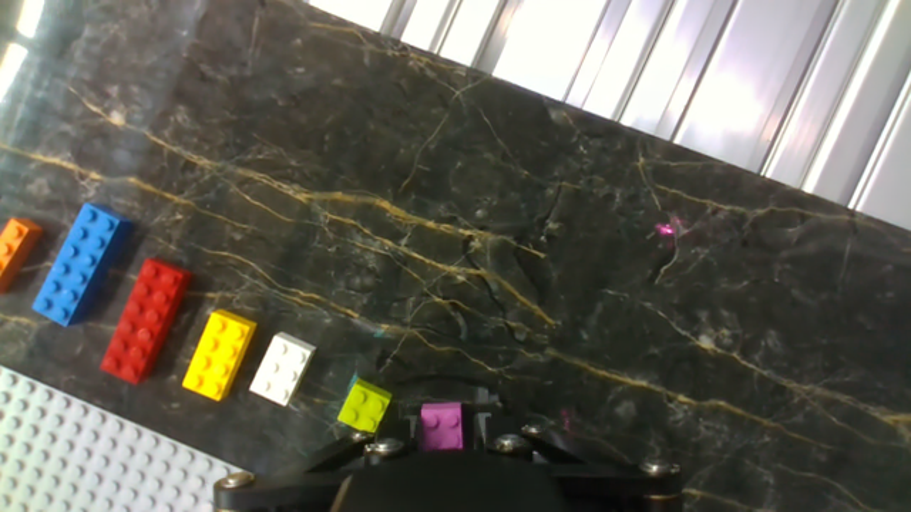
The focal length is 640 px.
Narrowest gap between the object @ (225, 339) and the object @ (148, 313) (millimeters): 13 millimetres
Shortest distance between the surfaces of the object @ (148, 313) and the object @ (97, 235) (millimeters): 13 millimetres
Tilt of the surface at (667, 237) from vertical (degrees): 90 degrees
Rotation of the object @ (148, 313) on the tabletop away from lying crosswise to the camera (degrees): 67 degrees
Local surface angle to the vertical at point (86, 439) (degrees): 89 degrees
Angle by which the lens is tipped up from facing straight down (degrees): 1 degree
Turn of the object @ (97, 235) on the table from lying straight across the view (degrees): 62 degrees
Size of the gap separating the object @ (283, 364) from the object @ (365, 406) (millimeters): 19 millimetres
